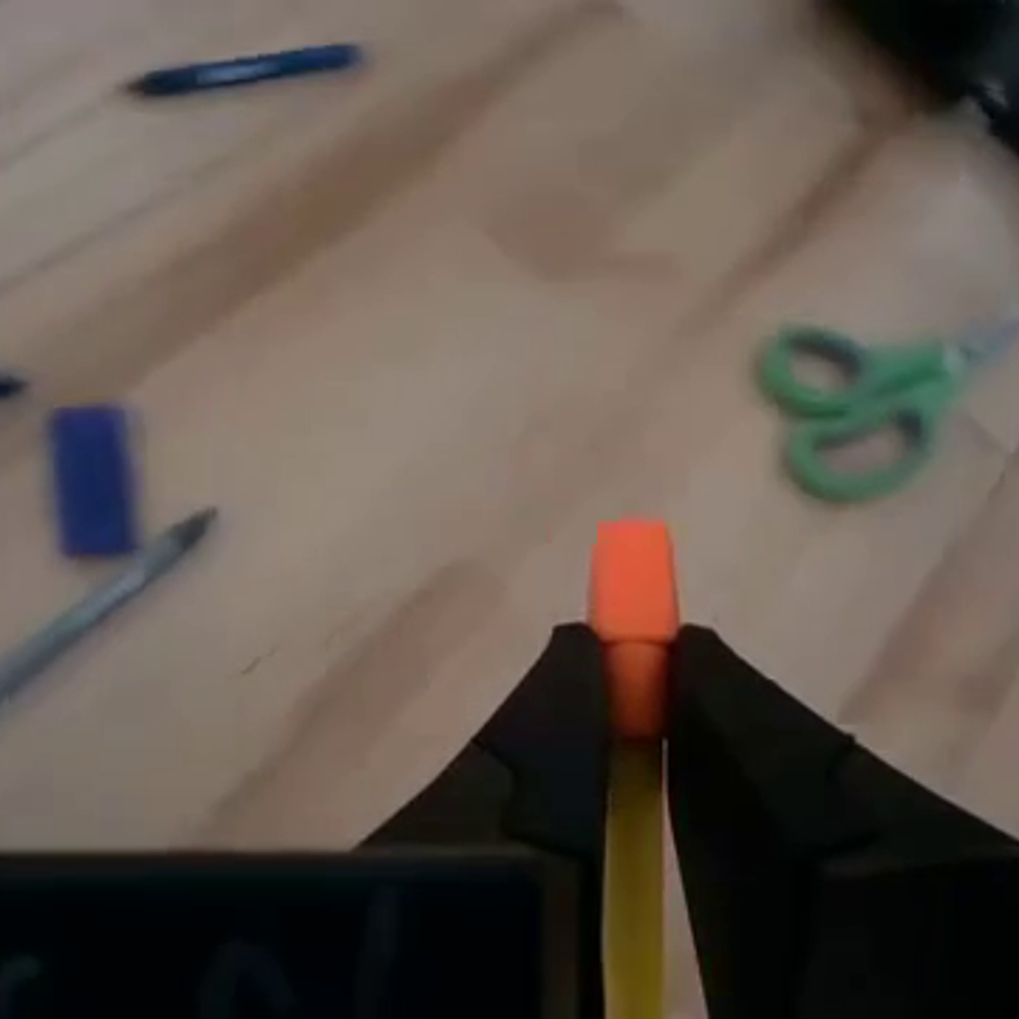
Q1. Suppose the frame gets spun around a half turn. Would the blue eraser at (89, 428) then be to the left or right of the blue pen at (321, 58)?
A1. right

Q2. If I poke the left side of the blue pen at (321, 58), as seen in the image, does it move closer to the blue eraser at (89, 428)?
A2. no

